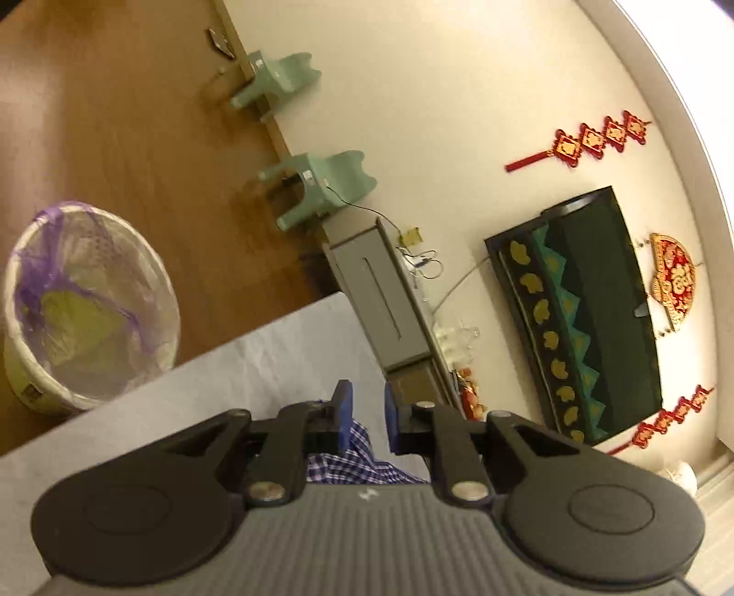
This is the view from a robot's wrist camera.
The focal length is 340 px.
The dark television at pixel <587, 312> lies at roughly 1.50 m from the camera.
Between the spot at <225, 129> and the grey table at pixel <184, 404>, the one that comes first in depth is the grey table at pixel <184, 404>.
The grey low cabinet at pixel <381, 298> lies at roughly 1.47 m from the camera.
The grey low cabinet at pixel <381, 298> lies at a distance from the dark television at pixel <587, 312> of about 1.08 m.
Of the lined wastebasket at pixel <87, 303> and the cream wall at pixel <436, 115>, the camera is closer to the lined wastebasket.
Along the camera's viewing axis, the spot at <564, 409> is 1.62 m out.
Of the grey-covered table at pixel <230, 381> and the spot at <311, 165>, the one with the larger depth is the spot at <311, 165>.
